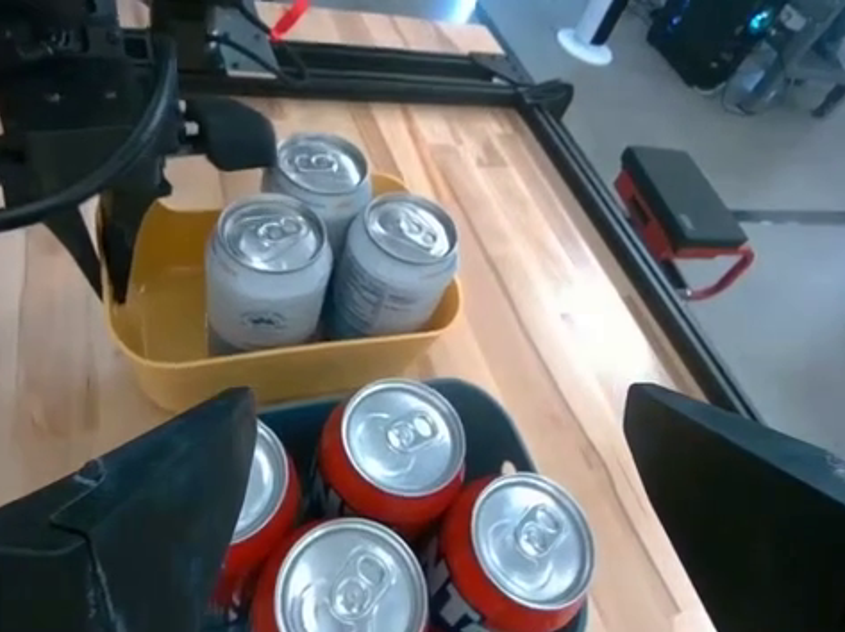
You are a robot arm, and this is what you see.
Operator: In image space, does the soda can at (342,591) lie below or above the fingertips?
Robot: below
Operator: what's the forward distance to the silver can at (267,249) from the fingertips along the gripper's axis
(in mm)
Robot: 186 mm
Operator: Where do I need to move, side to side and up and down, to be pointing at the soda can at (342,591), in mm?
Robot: 32 mm to the left / 103 mm down
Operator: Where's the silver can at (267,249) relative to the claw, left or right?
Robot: left
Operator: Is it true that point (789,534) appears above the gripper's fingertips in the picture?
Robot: no
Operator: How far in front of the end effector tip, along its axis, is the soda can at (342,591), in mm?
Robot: 58 mm
